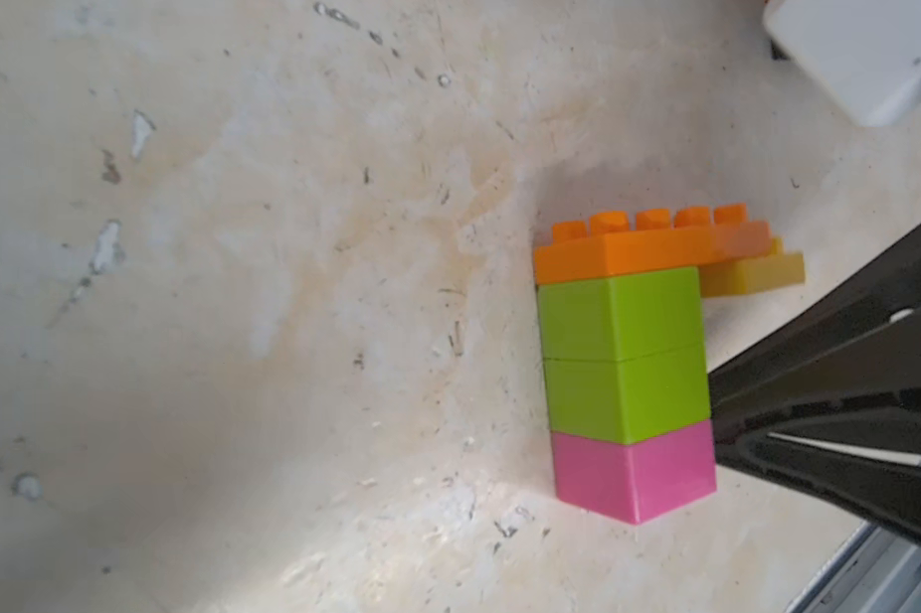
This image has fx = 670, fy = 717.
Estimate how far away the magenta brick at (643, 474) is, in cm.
17.6
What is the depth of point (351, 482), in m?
0.15
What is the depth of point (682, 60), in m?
0.21
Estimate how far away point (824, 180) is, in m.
0.26
